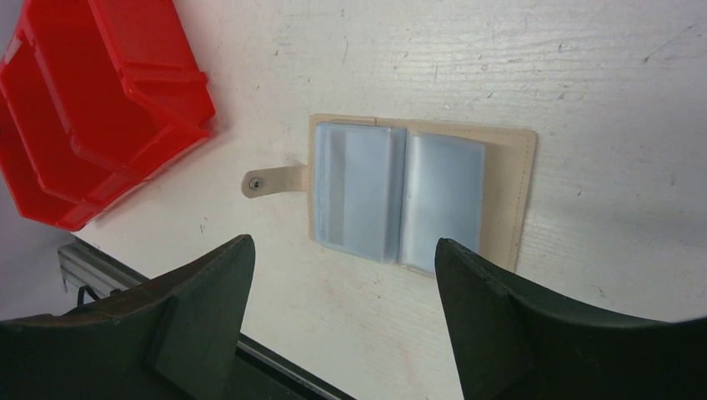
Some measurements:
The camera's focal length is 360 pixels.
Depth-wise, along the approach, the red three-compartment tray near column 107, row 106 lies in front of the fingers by 22.2 cm.
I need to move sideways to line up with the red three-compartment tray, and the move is 24.2 cm left.
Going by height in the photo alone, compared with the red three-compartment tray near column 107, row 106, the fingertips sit lower.
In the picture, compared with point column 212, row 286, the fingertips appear higher.
